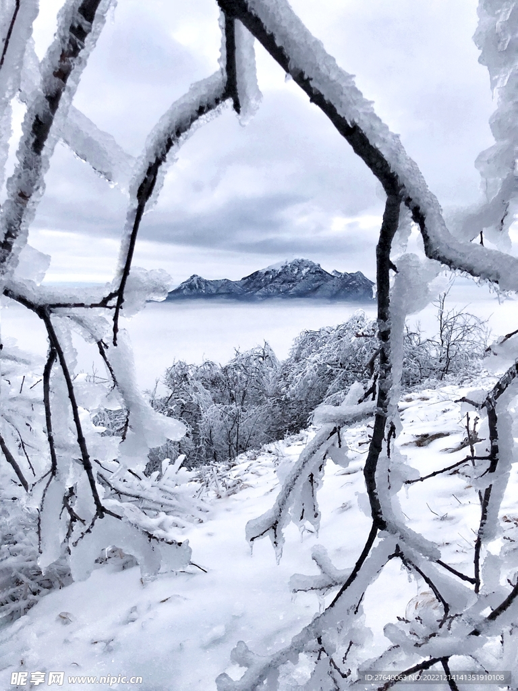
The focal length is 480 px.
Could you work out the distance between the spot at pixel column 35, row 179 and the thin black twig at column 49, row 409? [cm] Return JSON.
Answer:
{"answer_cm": 31.1}
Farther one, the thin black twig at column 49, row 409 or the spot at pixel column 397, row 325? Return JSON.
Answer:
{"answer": "thin black twig at column 49, row 409"}
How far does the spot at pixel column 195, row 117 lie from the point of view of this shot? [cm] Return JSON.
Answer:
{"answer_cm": 50.4}
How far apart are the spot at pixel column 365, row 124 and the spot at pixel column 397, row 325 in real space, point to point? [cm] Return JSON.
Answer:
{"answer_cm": 20.5}
